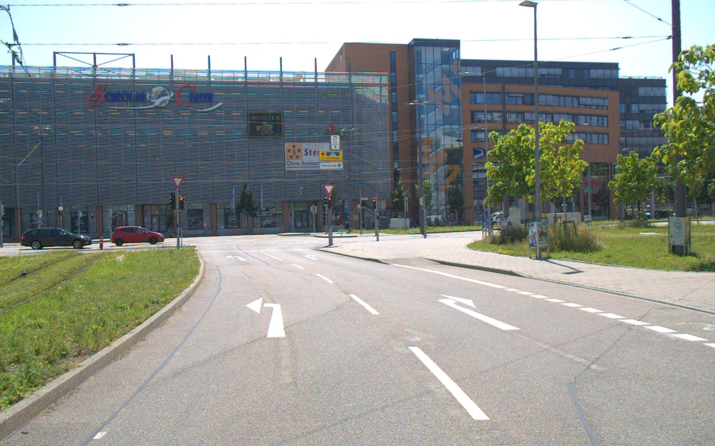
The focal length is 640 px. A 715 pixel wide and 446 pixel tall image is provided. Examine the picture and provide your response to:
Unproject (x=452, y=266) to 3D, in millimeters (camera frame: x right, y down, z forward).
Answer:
(3434, 1498, 23308)

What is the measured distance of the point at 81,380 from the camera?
20.4 feet

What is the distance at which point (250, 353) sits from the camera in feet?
25.3

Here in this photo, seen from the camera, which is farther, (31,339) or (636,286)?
(636,286)

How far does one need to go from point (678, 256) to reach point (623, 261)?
7.93 ft

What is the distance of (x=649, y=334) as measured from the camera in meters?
8.59

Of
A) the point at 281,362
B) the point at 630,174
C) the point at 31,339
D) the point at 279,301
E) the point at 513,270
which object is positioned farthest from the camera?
the point at 630,174

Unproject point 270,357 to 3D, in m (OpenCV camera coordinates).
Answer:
(-1.01, 1.48, 7.44)

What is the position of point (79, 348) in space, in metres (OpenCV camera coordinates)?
(-3.32, 1.43, 7.69)

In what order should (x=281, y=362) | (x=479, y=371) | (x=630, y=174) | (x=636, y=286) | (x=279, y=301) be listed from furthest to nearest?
(x=630, y=174) → (x=636, y=286) → (x=279, y=301) → (x=281, y=362) → (x=479, y=371)

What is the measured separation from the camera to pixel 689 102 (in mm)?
17970

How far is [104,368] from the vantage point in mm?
6833

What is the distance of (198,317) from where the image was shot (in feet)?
35.9

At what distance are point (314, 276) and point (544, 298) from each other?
810 centimetres

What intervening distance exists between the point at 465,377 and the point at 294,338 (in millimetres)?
3038

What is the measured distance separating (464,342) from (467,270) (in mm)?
12756

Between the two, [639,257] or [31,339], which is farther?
[639,257]

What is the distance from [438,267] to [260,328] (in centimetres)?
1358

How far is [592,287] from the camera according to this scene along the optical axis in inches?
574

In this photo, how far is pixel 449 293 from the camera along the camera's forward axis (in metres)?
14.1

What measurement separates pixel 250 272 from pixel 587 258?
10932 mm

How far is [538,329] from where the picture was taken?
9.15 meters

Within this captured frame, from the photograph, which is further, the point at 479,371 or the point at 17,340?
the point at 17,340
